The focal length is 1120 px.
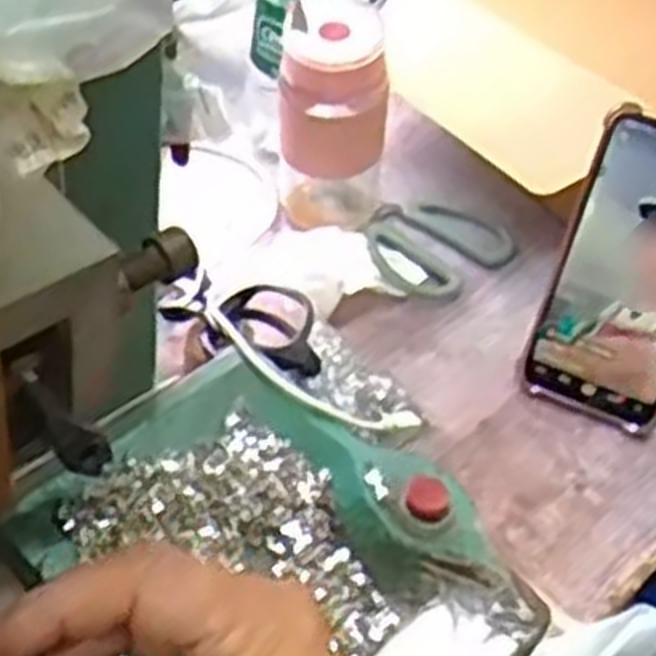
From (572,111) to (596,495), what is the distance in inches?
8.92

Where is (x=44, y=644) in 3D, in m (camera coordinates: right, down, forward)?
(-0.067, 0.073, 0.268)

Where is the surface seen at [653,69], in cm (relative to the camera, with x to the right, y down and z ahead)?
(34.6, -27.5, 119.2)

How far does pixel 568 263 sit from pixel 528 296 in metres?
0.07

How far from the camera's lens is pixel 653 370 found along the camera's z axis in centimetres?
62.4

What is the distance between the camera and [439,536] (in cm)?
49.1

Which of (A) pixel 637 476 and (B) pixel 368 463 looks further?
(A) pixel 637 476

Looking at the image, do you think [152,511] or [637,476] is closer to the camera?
[152,511]

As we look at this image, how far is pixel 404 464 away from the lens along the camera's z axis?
20.21 inches

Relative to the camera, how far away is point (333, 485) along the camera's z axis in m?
0.51

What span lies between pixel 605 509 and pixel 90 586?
39.4 centimetres

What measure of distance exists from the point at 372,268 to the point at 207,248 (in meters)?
0.11

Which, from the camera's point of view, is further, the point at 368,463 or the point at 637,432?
the point at 637,432

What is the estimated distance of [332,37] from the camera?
61.8 cm

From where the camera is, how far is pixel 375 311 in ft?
2.22

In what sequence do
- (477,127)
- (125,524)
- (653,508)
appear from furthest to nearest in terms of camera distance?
1. (477,127)
2. (653,508)
3. (125,524)

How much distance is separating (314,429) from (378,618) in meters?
0.09

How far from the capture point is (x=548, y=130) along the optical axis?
0.68 meters

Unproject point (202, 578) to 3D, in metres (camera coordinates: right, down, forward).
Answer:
(-0.031, 0.060, 0.279)

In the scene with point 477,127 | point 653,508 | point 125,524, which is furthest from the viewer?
point 477,127

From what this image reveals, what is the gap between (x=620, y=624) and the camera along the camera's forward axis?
0.56 meters

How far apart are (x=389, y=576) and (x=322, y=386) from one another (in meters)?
0.14

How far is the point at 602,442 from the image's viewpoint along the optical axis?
0.64m
